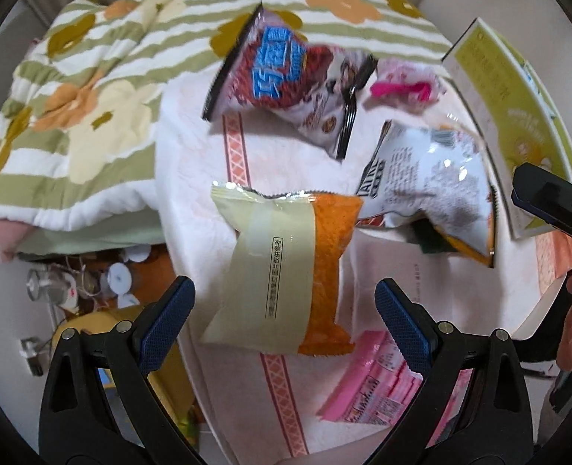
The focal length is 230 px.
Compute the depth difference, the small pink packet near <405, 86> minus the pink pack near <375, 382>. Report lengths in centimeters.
approx. 4.1cm
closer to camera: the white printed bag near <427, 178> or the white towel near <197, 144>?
the white printed bag
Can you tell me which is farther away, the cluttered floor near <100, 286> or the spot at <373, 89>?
the cluttered floor near <100, 286>
